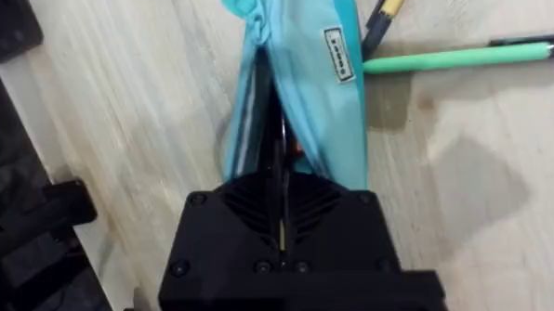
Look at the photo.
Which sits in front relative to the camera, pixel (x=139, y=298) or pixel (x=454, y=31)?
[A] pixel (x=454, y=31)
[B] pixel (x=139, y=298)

A

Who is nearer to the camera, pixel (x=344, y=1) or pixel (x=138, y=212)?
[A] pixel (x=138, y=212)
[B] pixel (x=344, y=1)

B

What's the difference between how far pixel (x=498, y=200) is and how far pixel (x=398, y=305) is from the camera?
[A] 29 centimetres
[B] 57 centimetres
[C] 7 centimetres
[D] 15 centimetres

D

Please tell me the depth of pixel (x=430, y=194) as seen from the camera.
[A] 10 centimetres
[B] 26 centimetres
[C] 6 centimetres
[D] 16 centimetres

B

